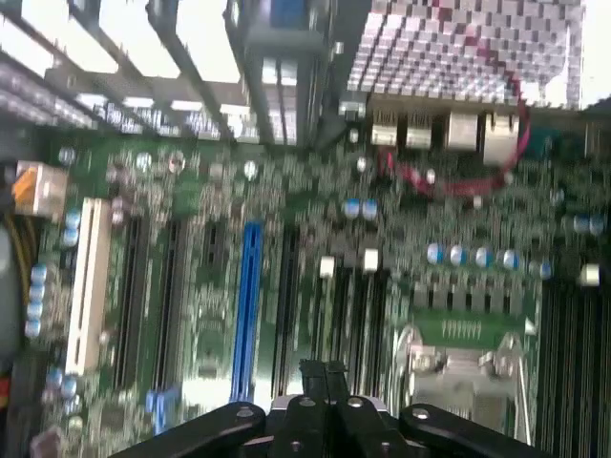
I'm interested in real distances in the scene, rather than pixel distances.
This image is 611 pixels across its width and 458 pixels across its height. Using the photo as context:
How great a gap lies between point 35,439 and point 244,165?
0.175 m

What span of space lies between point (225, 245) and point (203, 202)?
0.086 feet

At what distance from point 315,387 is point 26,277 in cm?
17.3

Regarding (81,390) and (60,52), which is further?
(81,390)

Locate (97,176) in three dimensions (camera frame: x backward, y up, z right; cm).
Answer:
(-20.3, 3.1, -11.3)

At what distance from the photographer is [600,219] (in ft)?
0.681

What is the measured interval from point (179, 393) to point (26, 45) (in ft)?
0.546

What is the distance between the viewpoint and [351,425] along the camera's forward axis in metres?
0.089

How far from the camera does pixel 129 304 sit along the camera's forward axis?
0.645ft

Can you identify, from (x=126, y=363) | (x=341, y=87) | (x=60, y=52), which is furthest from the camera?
(x=126, y=363)

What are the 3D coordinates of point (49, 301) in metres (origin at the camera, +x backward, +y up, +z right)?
(-0.197, -0.036, -0.135)

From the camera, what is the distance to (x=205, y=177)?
205mm

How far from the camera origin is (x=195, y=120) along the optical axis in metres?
0.174

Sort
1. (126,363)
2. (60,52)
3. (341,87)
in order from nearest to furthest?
(60,52) < (341,87) < (126,363)

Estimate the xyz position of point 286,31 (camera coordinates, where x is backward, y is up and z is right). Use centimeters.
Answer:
(-9.8, 5.3, -0.5)

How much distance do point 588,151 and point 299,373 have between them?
18.5 centimetres

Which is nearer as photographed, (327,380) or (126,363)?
(327,380)

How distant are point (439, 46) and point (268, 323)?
15.0 cm

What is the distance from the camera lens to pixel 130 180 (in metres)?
0.203

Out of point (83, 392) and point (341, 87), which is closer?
point (341, 87)

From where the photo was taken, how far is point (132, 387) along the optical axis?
0.650 ft

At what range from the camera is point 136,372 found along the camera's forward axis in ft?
0.649

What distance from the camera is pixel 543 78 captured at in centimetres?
14.8
